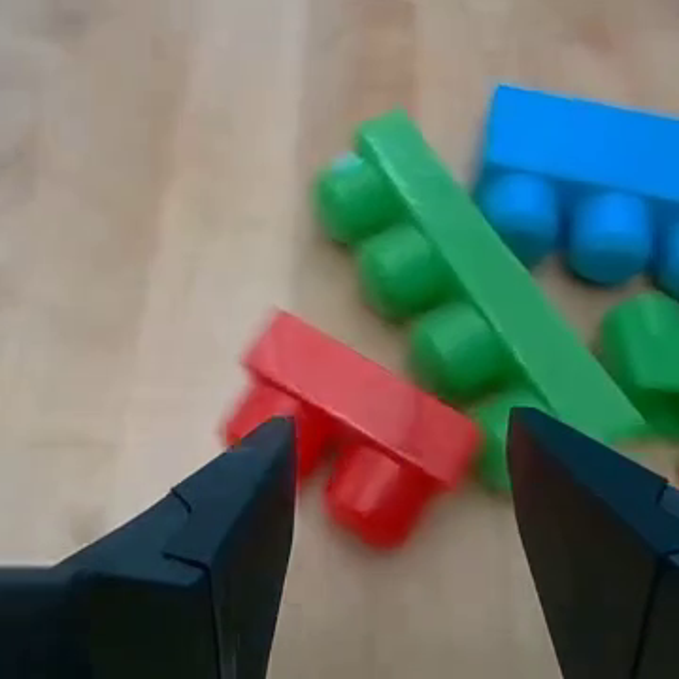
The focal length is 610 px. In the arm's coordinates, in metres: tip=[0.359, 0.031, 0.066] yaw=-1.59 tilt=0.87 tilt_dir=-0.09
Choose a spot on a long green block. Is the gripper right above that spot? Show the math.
Long green block: at (472, 300)
Going straight down, the gripper lands at: (365, 514)
Error right in the image ≈ 0.031 m
Error up in the image ≈ 0.058 m
Image right, in the arm's axes = (cos(yaw), sin(yaw)) = (cos(-1.59), sin(-1.59)) = (-0.019, -1.000)
Image up, in the arm's axes = (-sin(yaw), cos(yaw)) = (1.000, -0.019)
Move = error right · image right + error up · image up = 0.031 · (-0.019, -1.000) + 0.058 · (1.000, -0.019) = (0.057, -0.032) m
New position = tip + move = (0.359, 0.031) + (0.057, -0.032) = (0.416, -0.001) m
Distance to move = √(0.057² + (-0.032)²) = 0.065 m
Lined up (within 0.02 m)? 0.065 ≥ 0.02, so no
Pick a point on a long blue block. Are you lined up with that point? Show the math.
Long blue block: at (672, 180)
Going straight down, the gripper lands at: (365, 514)
Error right in the image ≈ 0.103 m
Error up in the image ≈ 0.108 m
Image right, in the arm's axes = (cos(yaw), sin(yaw)) = (cos(-1.59), sin(-1.59)) = (-0.019, -1.000)
Image up, in the arm's axes = (-sin(yaw), cos(yaw)) = (1.000, -0.019)
Move = error right · image right + error up · image up = 0.103 · (-0.019, -1.000) + 0.108 · (1.000, -0.019) = (0.106, -0.105) m
New position = tip + move = (0.359, 0.031) + (0.106, -0.105) = (0.465, -0.074) m
Distance to move = √(0.106² + (-0.105)²) = 0.149 m
Lined up (within 0.02 m)? 0.149 ≥ 0.02, so no
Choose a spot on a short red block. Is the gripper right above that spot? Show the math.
Short red block: at (361, 425)
Going straight down, the gripper lands at: (365, 514)
Error right in the image ≈ -0.001 m
Error up in the image ≈ 0.019 m
Image right, in the arm's axes = (cos(yaw), sin(yaw)) = (cos(-1.59), sin(-1.59)) = (-0.019, -1.000)
Image up, in the arm's axes = (-sin(yaw), cos(yaw)) = (1.000, -0.019)
Move = error right · image right + error up · image up = -0.001 · (-0.019, -1.000) + 0.019 · (1.000, -0.019) = (0.019, 0.001) m
New position = tip + move = (0.359, 0.031) + (0.019, 0.001) = (0.378, 0.032) m
Distance to move = √(0.019² + 0.001²) = 0.019 m
Lined up (within 0.02 m)? 0.019 < 0.02, so yes
